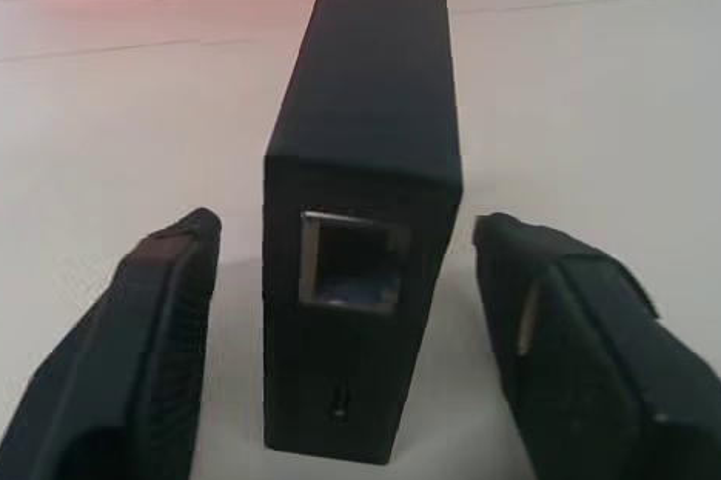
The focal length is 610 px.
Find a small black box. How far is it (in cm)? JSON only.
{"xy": [362, 160], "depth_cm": 6.9}
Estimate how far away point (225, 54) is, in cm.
20.7
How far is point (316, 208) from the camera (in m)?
0.071
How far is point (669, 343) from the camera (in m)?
0.063
